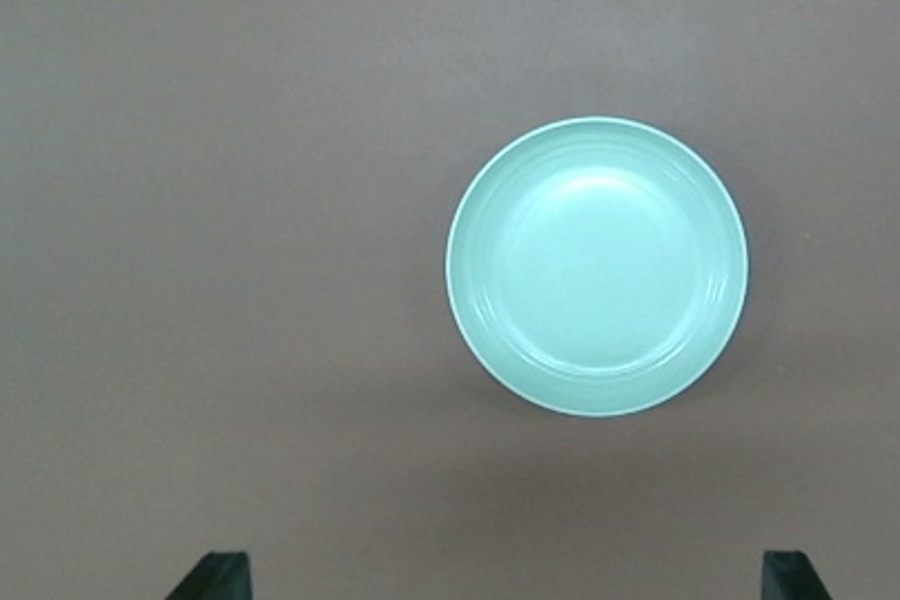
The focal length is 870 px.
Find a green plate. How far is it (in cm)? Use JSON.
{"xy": [598, 266], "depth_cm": 58.2}
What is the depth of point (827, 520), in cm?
60.0
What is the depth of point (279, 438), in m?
0.603
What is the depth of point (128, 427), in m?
0.605
